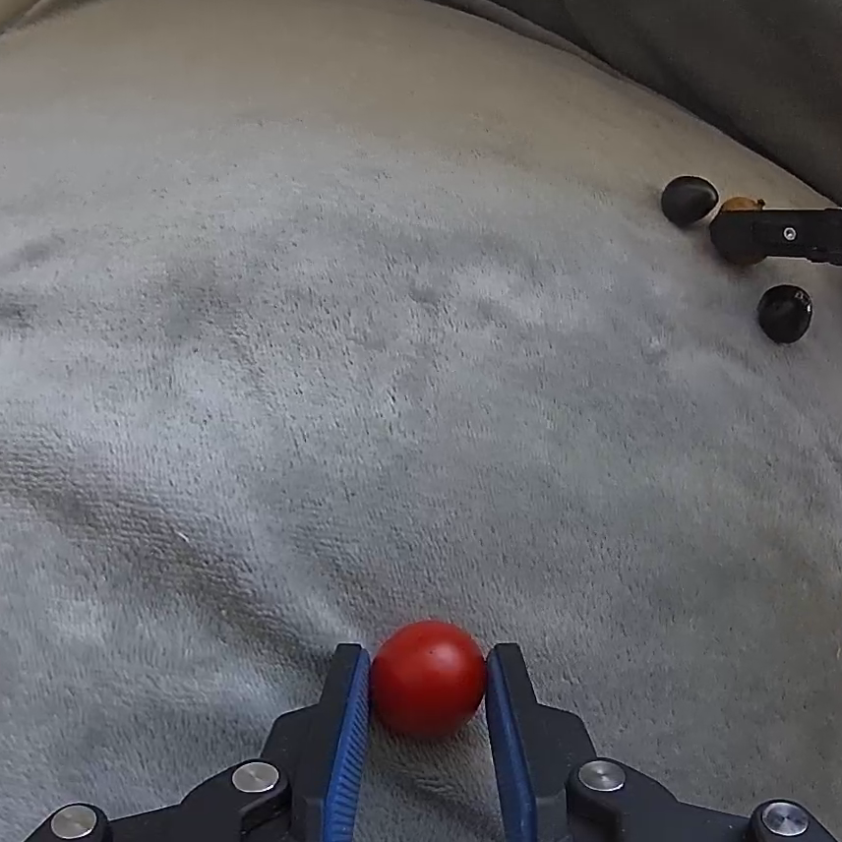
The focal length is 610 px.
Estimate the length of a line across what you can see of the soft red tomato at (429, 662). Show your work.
True size ≈ 2.4 cm
Edge pixels: (417, 739), (437, 620)
Size in the image = √((437 - 417)² + (739 - 620)²) = 121 px
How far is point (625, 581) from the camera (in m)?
0.153
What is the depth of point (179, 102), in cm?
16.7
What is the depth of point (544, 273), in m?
0.183
